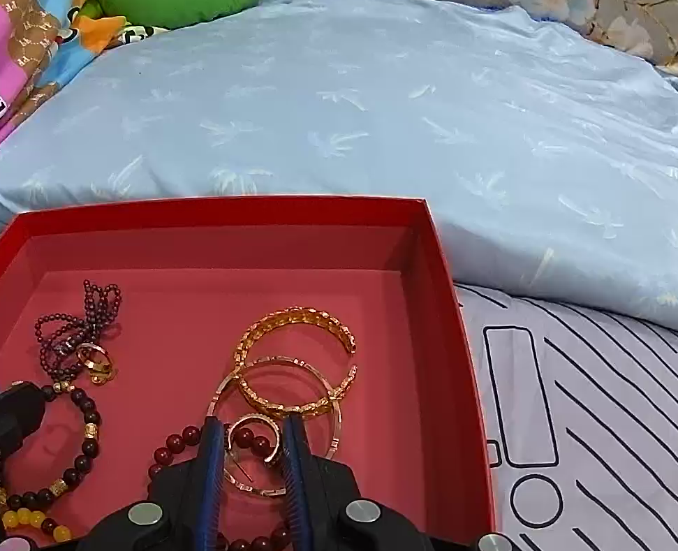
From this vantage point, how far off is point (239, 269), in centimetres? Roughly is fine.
Roughly 24 centimetres
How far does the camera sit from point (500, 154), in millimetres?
Roughly 296 millimetres
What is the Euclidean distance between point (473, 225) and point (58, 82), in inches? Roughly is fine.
Roughly 20 inches
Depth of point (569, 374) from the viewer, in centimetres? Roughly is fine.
Roughly 20 centimetres
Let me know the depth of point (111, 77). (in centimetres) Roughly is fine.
Roughly 44 centimetres
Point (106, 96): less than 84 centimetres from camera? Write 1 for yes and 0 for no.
1
